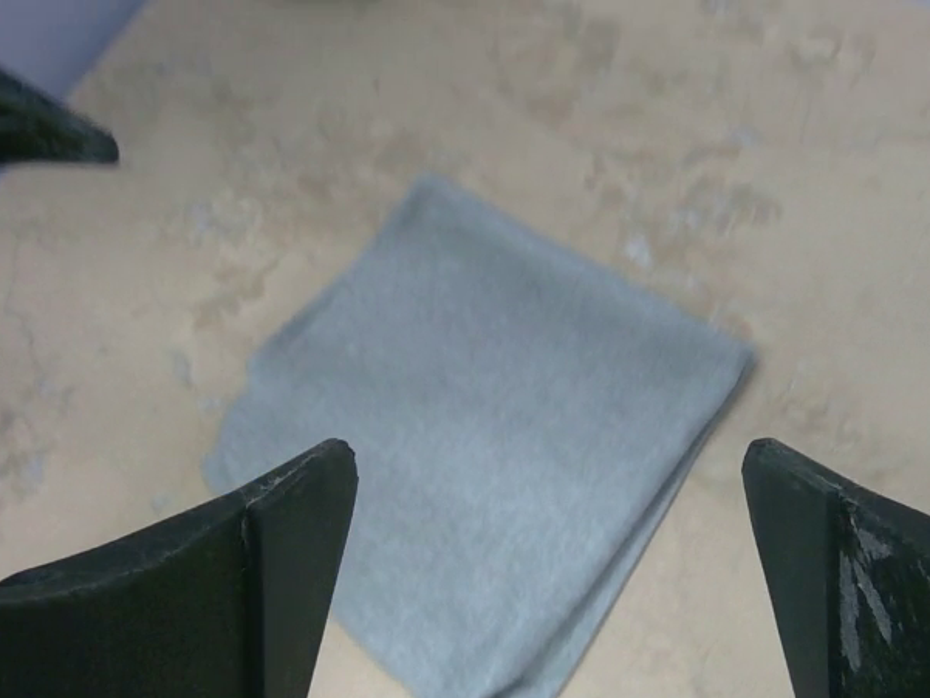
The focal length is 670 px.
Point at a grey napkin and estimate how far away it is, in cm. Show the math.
Location: (522, 387)
Edge pixels: (345, 629), (567, 251)
Size in the image = sqrt((567 - 345)^2 + (629 - 251)^2) = 438 px
Physical size: about 25.7 cm
Distance = focal length * physical size / size in the image = 670 * 25.7 / 438 = 39.3 cm
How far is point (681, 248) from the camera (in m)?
0.409
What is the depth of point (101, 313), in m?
0.488
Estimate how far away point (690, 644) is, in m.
0.333
